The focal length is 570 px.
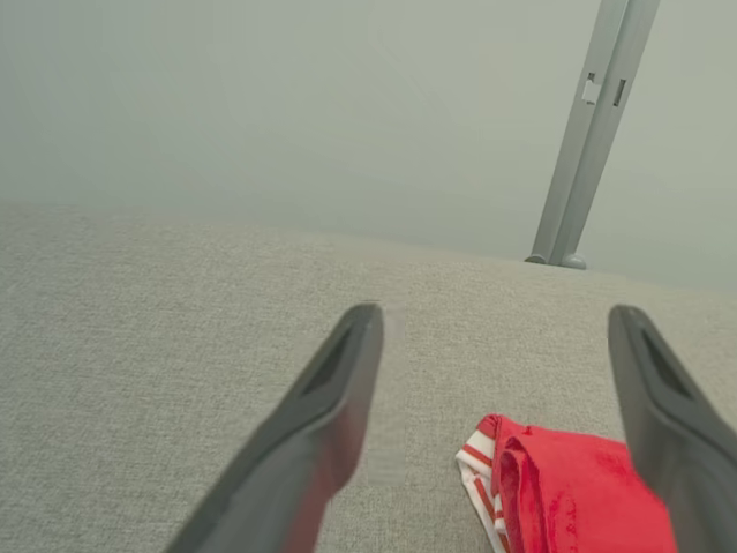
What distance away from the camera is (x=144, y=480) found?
9.62 inches

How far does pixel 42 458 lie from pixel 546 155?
594 millimetres

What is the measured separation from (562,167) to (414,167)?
0.186m

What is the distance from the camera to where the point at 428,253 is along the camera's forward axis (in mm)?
452

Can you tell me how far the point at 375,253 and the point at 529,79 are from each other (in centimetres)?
33.5

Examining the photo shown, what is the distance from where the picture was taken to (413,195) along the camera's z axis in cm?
71.1

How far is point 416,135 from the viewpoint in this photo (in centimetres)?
67.2

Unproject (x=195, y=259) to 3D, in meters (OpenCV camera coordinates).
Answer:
(-0.112, -0.011, 0.403)

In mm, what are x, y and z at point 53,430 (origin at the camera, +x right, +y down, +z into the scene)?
(-133, 66, 264)

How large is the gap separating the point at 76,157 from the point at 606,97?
61.0 cm

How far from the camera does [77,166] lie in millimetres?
700

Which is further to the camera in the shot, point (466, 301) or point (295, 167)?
point (295, 167)

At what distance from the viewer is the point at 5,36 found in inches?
24.86

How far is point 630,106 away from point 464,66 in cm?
20.5

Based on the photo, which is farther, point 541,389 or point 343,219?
point 343,219

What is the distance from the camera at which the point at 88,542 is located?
0.220 meters

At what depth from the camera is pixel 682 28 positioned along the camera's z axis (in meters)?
0.585

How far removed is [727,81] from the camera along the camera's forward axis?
60.2cm

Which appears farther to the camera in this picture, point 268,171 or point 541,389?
point 268,171

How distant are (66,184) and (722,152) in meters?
0.787

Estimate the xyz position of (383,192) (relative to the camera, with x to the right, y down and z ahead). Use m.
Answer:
(0.021, -0.105, 0.710)

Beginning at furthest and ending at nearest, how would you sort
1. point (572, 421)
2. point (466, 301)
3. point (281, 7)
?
1. point (281, 7)
2. point (466, 301)
3. point (572, 421)

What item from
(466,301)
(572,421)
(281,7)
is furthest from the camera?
(281,7)
